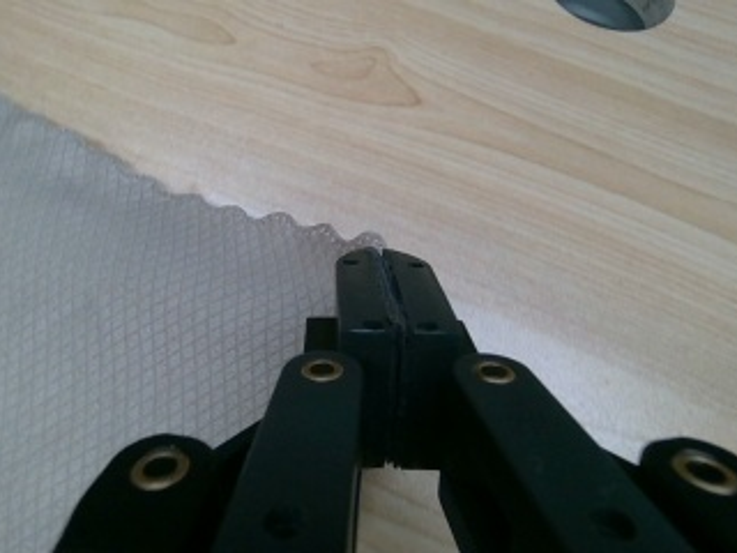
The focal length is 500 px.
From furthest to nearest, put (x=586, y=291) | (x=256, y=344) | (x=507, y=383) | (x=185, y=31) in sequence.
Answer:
1. (x=185, y=31)
2. (x=586, y=291)
3. (x=256, y=344)
4. (x=507, y=383)

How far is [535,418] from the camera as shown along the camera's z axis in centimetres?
6.4

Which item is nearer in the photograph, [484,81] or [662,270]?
[662,270]

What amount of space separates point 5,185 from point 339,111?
0.101 meters

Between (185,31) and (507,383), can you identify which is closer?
(507,383)

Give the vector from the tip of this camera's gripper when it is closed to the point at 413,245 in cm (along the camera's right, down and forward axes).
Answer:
(1.1, -1.5, 3.1)

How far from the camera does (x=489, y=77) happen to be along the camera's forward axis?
0.172 m

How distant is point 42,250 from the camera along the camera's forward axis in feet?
0.404

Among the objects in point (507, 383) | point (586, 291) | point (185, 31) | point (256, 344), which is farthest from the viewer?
point (185, 31)

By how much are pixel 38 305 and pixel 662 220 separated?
0.562 feet

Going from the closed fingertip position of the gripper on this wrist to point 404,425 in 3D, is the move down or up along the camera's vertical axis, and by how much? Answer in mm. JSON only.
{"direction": "down", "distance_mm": 17}

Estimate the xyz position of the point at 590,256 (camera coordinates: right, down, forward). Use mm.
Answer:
(64, -6, 148)

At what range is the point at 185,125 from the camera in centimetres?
15.2

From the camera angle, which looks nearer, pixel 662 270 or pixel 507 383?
pixel 507 383

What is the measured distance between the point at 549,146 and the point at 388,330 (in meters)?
0.112

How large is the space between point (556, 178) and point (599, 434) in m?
0.076

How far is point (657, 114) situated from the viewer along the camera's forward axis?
0.568 ft

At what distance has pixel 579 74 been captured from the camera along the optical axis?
0.581 feet

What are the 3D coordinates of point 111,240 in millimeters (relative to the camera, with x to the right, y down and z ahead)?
(-63, -9, 119)

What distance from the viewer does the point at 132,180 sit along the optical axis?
0.136 metres

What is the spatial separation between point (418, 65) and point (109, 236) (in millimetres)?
114

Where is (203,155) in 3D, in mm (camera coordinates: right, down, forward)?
(-50, -37, 148)

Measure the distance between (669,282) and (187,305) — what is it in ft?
0.430

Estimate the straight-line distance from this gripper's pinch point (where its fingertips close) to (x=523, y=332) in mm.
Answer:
46

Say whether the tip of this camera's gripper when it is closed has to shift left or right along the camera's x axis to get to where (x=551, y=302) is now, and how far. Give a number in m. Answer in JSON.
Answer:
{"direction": "right", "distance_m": 0.048}

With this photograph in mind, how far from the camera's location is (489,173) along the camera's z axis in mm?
156

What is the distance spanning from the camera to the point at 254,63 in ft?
0.542
